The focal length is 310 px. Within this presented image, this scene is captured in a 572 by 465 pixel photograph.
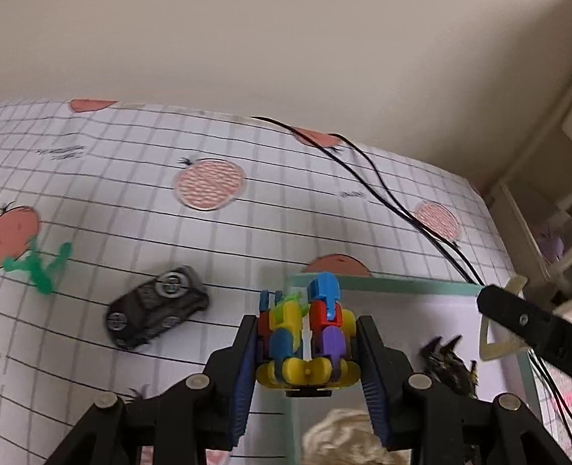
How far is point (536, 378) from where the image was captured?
22.8cm

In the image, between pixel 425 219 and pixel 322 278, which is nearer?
pixel 322 278

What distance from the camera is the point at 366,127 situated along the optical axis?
1.350 feet

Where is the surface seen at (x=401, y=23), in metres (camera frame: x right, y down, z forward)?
(0.136, -0.258, 0.293)

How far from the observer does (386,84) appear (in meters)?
0.360

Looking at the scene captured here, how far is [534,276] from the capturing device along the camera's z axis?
0.348 metres

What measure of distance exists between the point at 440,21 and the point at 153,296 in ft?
1.382

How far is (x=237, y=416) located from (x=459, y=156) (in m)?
0.508

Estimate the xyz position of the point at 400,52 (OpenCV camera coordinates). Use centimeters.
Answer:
(14.1, -23.1, 32.3)

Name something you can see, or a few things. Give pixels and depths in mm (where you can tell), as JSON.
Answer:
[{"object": "black toy car", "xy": [157, 312], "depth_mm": 168}, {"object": "dark spiky toy", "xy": [448, 365], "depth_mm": 192}, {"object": "teal-rimmed white box", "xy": [406, 287], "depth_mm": 230}, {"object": "multicoloured block toy", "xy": [306, 336]}]

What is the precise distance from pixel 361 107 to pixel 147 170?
11.25 inches

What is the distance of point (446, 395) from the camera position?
6.6 cm

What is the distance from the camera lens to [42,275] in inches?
6.90

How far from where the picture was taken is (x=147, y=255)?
216 millimetres

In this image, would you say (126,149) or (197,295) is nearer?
(197,295)

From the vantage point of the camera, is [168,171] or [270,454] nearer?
[270,454]

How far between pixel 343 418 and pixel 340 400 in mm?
38

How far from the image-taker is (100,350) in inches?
6.47
